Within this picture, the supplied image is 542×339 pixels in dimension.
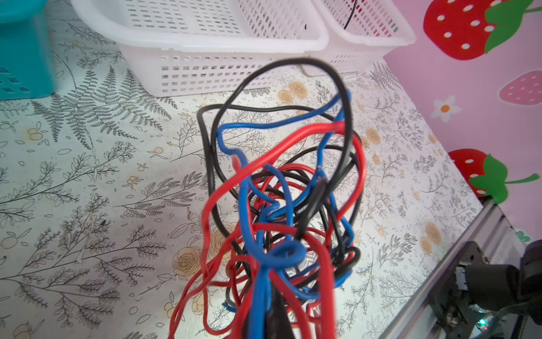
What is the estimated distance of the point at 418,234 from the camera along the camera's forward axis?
337 millimetres

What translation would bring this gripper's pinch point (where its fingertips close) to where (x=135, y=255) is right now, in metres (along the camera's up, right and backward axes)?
(-0.018, -0.121, -0.087)

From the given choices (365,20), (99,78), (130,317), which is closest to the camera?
(130,317)

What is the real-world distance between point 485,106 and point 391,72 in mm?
222

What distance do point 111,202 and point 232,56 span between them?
188mm

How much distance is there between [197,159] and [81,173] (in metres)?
0.111

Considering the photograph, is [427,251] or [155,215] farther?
[427,251]

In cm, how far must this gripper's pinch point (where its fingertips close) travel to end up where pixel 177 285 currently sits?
13.1

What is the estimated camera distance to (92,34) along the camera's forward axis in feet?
0.797

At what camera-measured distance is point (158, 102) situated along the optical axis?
0.244 meters

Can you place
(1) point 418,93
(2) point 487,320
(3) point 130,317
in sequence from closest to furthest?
(3) point 130,317 < (2) point 487,320 < (1) point 418,93

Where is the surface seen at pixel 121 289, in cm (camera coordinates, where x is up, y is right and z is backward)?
(-9.3, -12.6, -16.9)

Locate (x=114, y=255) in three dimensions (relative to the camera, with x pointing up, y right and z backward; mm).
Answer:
(-66, -138, -175)

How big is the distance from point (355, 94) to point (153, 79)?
0.401 m

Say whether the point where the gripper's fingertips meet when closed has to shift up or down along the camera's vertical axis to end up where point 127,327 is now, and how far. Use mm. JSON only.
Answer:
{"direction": "down", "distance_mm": 69}

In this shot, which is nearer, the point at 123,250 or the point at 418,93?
the point at 123,250

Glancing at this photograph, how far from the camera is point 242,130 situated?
27.6 centimetres

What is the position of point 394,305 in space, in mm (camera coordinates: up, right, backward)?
(-168, 185, -267)

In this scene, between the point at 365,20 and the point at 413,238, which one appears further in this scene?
the point at 365,20

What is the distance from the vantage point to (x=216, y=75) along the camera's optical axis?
0.232 metres

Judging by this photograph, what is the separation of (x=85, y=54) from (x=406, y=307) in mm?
530

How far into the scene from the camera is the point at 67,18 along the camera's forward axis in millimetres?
237

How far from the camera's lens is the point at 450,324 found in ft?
0.911

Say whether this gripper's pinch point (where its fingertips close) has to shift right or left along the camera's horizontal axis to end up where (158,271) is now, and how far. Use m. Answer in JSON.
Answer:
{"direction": "left", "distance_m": 0.100}

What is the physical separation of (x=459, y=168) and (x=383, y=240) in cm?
42.9

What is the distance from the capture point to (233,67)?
22.7cm

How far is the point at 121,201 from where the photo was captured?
0.629 feet
